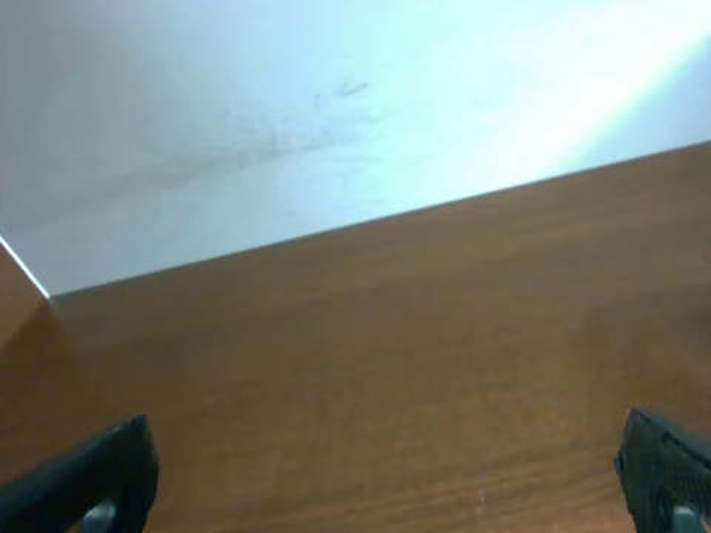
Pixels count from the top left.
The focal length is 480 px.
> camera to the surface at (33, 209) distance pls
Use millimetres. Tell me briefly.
The distance between the lens and the surface at (33, 209) is 665 millimetres.
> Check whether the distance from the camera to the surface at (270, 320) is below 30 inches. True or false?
true
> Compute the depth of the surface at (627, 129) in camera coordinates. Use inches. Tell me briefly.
Relative to the camera, the surface at (627, 129) sits at a depth of 22.3 inches.
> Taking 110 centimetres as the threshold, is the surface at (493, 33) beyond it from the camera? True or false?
false
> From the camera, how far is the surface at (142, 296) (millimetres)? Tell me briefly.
In camera coordinates, the surface at (142, 296) has a depth of 659 millimetres.
